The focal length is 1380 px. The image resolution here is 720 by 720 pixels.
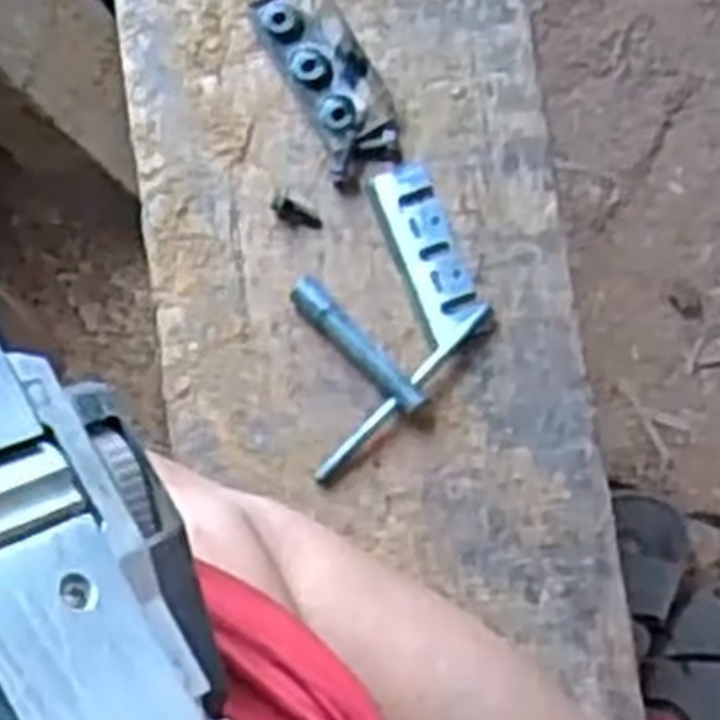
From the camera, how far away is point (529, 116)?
0.638 meters

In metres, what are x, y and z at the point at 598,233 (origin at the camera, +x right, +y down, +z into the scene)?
(0.213, -0.113, 1.269)

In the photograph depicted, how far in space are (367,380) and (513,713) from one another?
0.547 feet

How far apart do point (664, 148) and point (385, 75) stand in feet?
2.276

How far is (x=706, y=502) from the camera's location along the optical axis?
1.249m

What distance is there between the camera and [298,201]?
0.626m

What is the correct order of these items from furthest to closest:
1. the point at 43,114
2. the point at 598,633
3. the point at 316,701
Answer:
the point at 43,114, the point at 598,633, the point at 316,701

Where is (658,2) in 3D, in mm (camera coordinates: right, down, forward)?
(263, -314, 1266)

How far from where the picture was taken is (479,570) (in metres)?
0.598

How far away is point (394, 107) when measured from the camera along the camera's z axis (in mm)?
626

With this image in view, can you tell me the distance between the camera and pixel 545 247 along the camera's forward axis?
2.049 feet

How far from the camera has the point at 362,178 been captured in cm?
62.6

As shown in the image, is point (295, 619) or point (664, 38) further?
point (664, 38)

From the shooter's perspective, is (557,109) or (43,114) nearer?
(43,114)

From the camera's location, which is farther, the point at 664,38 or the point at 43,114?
the point at 664,38

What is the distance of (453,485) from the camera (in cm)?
60.4

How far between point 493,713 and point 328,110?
28.0cm

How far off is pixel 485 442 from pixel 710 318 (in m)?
0.723

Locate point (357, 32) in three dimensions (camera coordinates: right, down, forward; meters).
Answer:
(-0.002, -0.148, 0.641)

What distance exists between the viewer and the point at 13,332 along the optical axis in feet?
3.476

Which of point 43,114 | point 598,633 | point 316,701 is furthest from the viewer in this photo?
point 43,114

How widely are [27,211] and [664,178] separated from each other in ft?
1.851

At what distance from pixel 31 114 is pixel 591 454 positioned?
0.546 m
